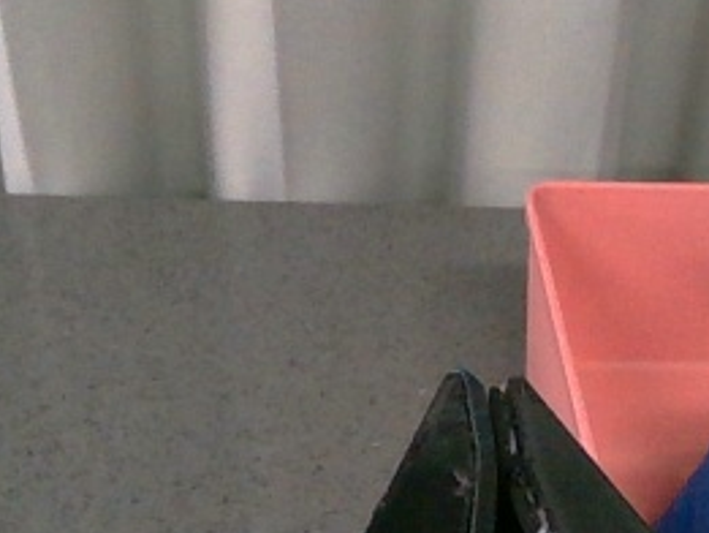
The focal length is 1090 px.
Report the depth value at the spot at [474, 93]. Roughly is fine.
27 in or so.
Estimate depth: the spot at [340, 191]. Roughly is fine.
29 in.
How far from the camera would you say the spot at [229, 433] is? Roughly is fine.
It's 21 in away.
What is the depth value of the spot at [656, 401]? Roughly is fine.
It's 22 in away.
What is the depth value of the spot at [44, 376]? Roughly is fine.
22 in, roughly.
